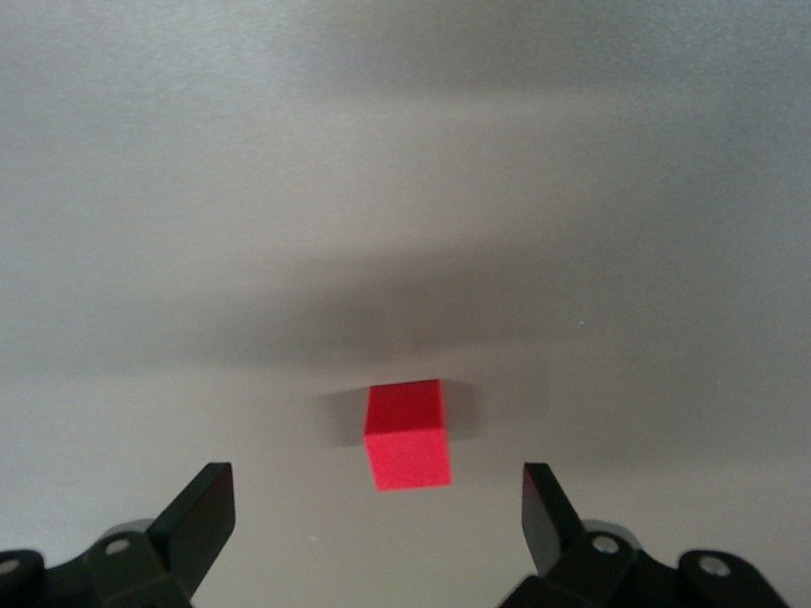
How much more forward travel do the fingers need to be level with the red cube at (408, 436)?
Roughly 4.0 cm
